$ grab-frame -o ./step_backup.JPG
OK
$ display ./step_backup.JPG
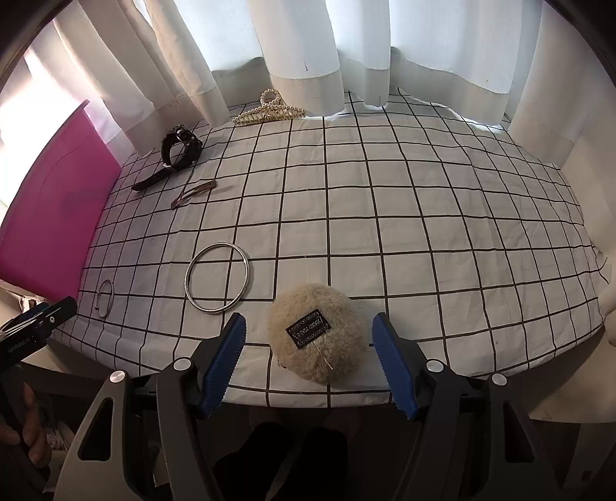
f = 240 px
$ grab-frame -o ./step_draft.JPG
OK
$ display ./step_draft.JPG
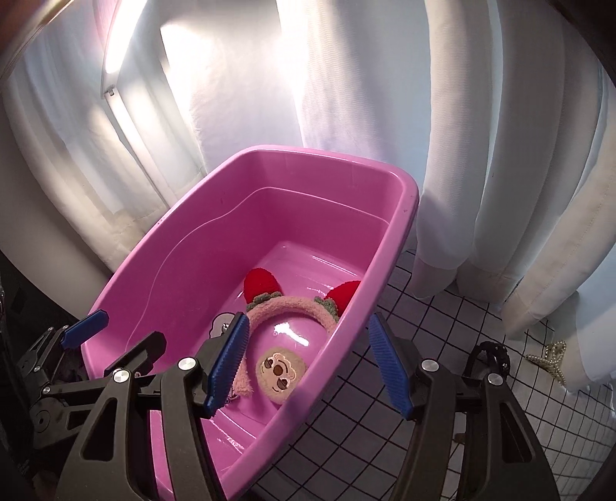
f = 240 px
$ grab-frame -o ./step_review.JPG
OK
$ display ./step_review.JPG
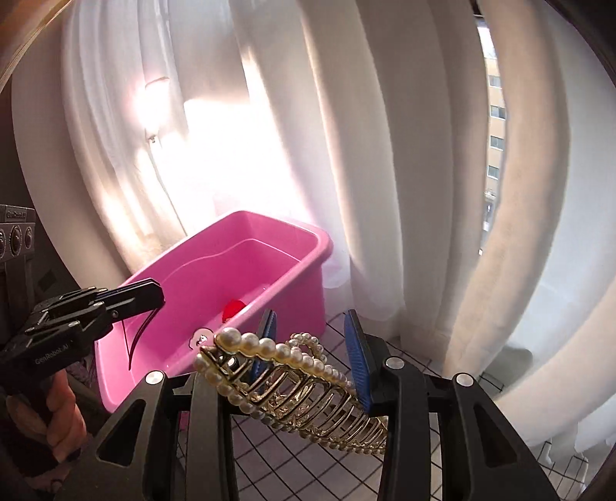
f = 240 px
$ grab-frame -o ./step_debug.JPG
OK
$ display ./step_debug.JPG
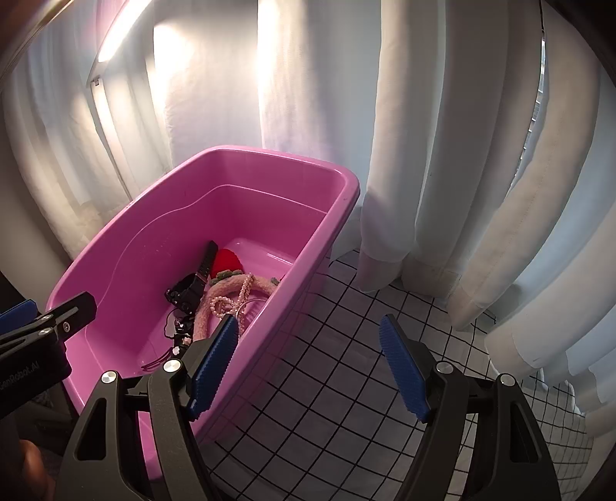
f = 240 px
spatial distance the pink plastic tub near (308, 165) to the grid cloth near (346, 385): 28.5 cm
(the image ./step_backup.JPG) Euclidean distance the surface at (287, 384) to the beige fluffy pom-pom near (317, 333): 5.9 cm
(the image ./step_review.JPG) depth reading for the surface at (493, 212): 14.6 cm
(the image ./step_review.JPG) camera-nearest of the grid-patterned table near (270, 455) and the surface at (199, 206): the grid-patterned table near (270, 455)
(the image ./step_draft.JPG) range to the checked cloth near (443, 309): 31.0 cm
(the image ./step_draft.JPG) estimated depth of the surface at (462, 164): 16.3 cm
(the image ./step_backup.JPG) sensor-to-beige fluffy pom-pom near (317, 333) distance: 14.2 cm
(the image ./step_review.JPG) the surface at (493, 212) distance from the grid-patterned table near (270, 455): 38.4 cm
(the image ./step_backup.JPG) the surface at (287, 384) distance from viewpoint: 16.4 cm
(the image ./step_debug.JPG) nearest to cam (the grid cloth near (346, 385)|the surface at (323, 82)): the surface at (323, 82)
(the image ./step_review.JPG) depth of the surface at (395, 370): 7.1 cm
